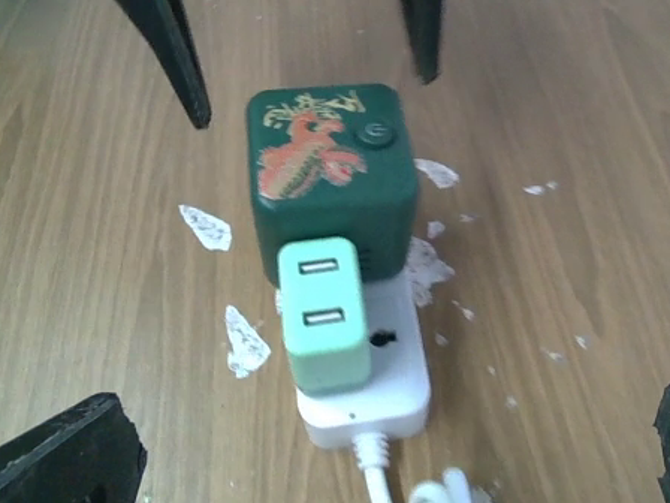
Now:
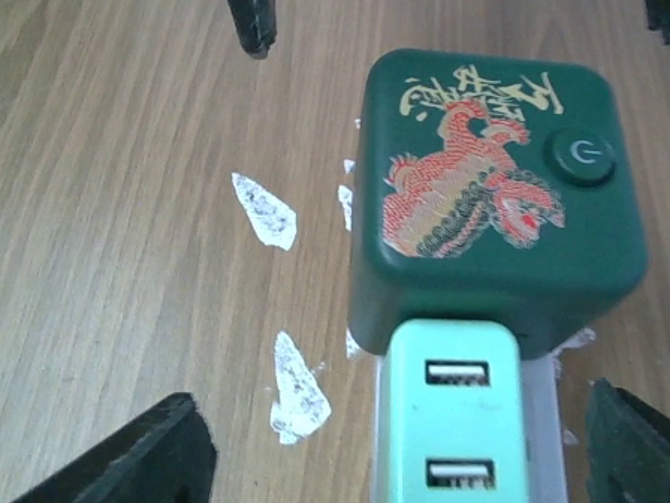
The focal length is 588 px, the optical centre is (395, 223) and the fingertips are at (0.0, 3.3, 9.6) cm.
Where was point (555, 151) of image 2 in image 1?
[358, 132]
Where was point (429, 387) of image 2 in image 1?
[301, 276]
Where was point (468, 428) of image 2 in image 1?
[325, 292]
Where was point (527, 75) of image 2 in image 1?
[341, 93]
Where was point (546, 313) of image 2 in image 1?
[371, 229]
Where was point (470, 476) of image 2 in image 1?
[330, 319]
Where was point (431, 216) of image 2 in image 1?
[286, 177]
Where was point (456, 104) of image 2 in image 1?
[298, 115]
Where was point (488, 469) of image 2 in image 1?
[340, 313]
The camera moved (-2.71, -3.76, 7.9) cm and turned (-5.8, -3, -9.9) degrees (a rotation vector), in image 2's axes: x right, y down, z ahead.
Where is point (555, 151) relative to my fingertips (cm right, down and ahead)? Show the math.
Match in image 1: (358, 132)
Lens distortion: small
Corrected for the turn = (358, 132) rotated by (5.8, 3, 9.9) degrees = (410, 68)
Parallax in x = 410 - 555 = -145 px
Pixels from centre = 410 - 395 = 15 px
Depth = (focal length · move right - pixels from centre · move ahead) / parallax = (588 · (-2.71) - 15 · 7.9) / (-145) = (-1593.48 - 118.5) / (-145) = -1711.98 / (-145) = 11.8 cm
Right of the camera = (x - centre x) · depth / focal length = (555 - 395) · 11.8 / 588 = 3.2 cm
Down from the camera = (y - centre y) · depth / focal length = (151 - 223) · 11.8 / 588 = -1.4 cm
From the fingertips = (right, down, depth) - fingertips = (3.2, -1.4, 11.8) - (0.0, 3.3, 9.6) = (3.2, -4.7, 2.2) cm
Would the fingertips close on that exact spot? no
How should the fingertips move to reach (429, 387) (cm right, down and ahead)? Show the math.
Match in image 1: (301, 276)
Lens distortion: small
Corrected for the turn = (301, 276) rotated by (5.8, 3, 9.9) degrees = (330, 202)
Parallax in y = 202 - 387 = -185 px
Pixels from centre = 202 - 223 = -21 px
Depth = (focal length · move down - pixels from centre · move ahead) / parallax = (588 · (-3.76) - (-21) · 7.9) / (-185) = (-2210.88 - (-165.9)) / (-185) = -2044.98 / (-185) = 11.1 cm
Right of the camera = (x - centre x) · depth / focal length = (429 - 395) · 11.1 / 588 = 0.6 cm
Down from the camera = (y - centre y) · depth / focal length = (387 - 223) · 11.1 / 588 = 3.1 cm
From the fingertips = (right, down, depth) - fingertips = (0.6, 3.1, 11.1) - (0.0, 3.3, 9.6) = (0.6, -0.2, 1.5) cm
Would the fingertips close on that exact spot? maybe
